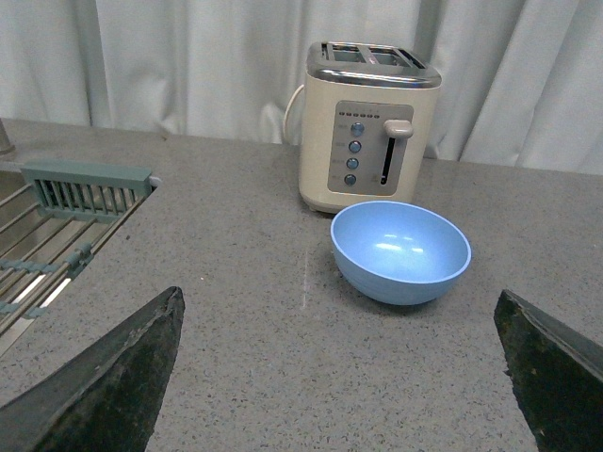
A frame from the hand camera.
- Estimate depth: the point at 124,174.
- 22.5 in
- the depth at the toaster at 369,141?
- 16.7 in
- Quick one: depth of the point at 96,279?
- 14.9 in
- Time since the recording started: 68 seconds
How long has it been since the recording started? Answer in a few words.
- 68 seconds
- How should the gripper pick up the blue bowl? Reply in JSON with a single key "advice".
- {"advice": "Pinch the rim gently with one finger inside and one outside, then lift it straight up and keep it level."}
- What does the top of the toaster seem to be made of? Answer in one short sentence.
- It seems to be made of shiny metal.
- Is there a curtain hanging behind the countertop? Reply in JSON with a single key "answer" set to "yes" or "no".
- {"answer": "yes"}
